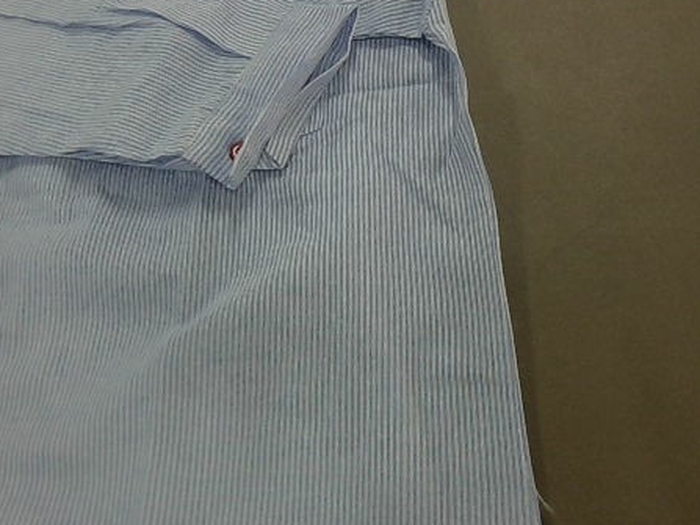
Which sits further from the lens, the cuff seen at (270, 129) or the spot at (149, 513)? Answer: The cuff seen at (270, 129).
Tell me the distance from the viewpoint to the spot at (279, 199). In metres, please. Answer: Approx. 0.351 m.
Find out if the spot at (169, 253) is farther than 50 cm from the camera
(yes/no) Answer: No.
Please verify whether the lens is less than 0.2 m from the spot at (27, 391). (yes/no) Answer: No.
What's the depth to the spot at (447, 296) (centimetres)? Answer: Approx. 31.2 cm.
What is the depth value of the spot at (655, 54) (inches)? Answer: Approx. 13.5 in.
